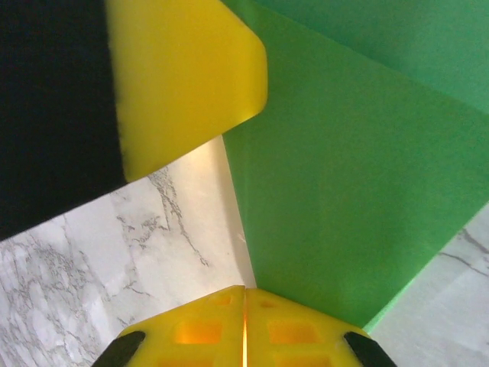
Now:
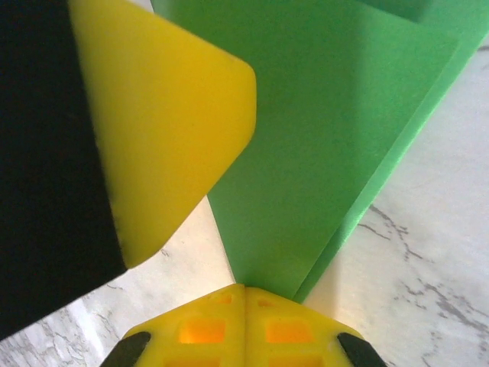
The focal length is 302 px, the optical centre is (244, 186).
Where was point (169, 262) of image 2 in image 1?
[208, 273]
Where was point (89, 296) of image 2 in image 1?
[109, 298]
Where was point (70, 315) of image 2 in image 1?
[87, 315]
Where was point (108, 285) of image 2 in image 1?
[134, 288]
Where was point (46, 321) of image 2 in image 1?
[58, 317]
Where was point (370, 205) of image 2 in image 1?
[464, 233]
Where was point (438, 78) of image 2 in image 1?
out of view
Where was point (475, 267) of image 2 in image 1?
out of view
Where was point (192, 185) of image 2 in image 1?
moved
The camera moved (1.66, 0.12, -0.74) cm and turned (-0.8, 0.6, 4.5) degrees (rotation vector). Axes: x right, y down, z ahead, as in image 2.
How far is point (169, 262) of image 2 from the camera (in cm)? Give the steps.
In image 1: (208, 273)
Lens distortion: small
Without the rotation = (208, 273) rotated by (0.8, -0.6, -4.5) degrees = (212, 271)
Parallax in x = 212 − 169 = 43 px
Pixels from centre = 212 − 244 = -32 px
Depth = (focal length × move right − pixels from centre × move ahead) ÷ parallax = (302 × 1.66 − (-32) × (-0.74)) ÷ 43 = (501.32 − 23.68) ÷ 43 = 477.64 ÷ 43 = 11.1 cm
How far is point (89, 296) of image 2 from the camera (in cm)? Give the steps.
In image 1: (109, 298)
Lens distortion: small
Without the rotation = (109, 298) rotated by (0.8, -0.6, -4.5) degrees = (115, 304)
Parallax in x = 115 − 89 = 26 px
Pixels from centre = 115 − 244 = -129 px
Depth = (focal length × move right − pixels from centre × move ahead) ÷ parallax = (302 × 1.66 − (-129) × (-0.74)) ÷ 26 = (501.32 − 95.46) ÷ 26 = 405.86 ÷ 26 = 15.6 cm
